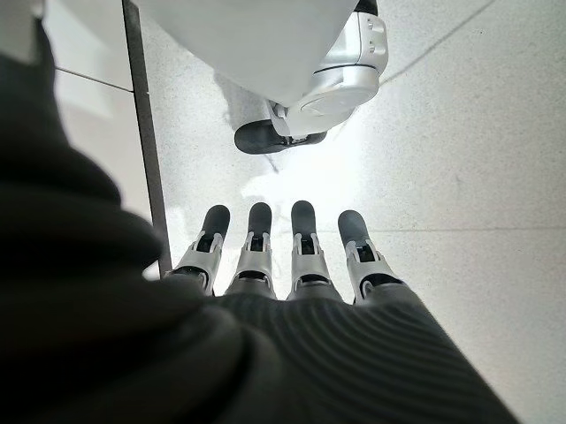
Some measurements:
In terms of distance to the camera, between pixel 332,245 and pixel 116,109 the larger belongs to pixel 332,245.
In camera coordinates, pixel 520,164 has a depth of 518 mm.
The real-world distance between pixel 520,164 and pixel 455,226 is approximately 169 mm.
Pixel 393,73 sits 508 mm from the camera.
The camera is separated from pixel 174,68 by 529 mm.
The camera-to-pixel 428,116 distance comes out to 520 mm.
